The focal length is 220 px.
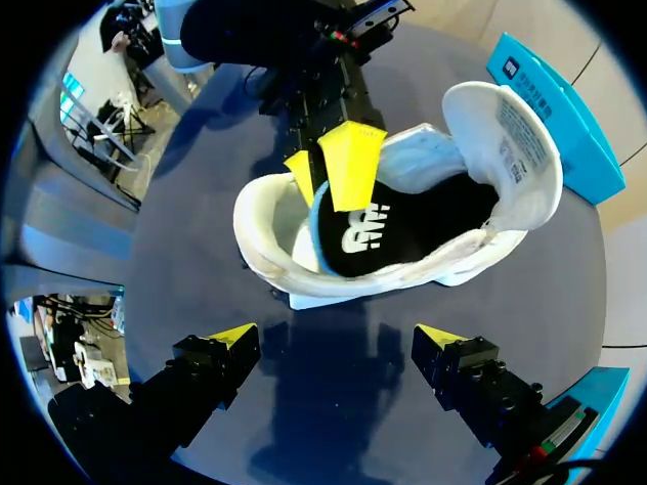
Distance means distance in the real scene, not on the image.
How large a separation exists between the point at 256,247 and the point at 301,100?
0.291ft

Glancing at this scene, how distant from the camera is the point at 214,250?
0.21m

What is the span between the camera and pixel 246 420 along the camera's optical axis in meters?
0.16

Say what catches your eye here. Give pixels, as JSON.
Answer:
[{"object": "black insole", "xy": [376, 235]}]

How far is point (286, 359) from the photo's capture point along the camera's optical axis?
0.591 feet

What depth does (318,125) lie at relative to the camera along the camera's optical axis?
0.09 metres

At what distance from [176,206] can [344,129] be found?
0.810 ft

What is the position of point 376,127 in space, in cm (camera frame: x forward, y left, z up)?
(8.6, -2.3, 5.3)

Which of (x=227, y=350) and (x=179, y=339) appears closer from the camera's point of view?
(x=227, y=350)

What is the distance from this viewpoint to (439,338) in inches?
3.18

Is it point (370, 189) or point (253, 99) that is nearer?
point (370, 189)

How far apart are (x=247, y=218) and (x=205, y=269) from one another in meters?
0.15

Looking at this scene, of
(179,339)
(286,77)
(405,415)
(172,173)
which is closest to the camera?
(286,77)

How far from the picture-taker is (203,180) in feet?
0.77

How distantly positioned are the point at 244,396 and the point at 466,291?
0.845ft

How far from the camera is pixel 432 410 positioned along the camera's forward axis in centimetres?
15.4

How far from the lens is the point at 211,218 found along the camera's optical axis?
0.22 metres

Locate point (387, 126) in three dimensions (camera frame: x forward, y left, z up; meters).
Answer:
(0.238, -0.079, 0.150)
